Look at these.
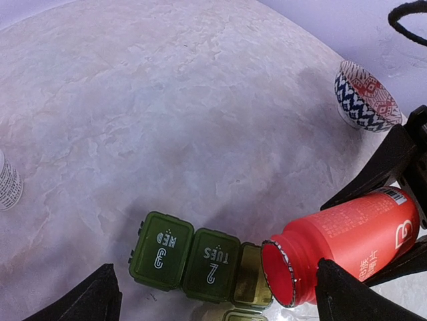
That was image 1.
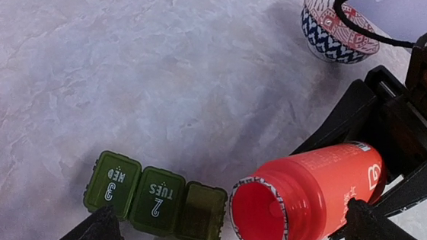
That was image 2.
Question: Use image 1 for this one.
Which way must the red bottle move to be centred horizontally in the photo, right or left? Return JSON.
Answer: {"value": "left"}

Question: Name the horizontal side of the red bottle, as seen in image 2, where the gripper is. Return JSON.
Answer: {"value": "left"}

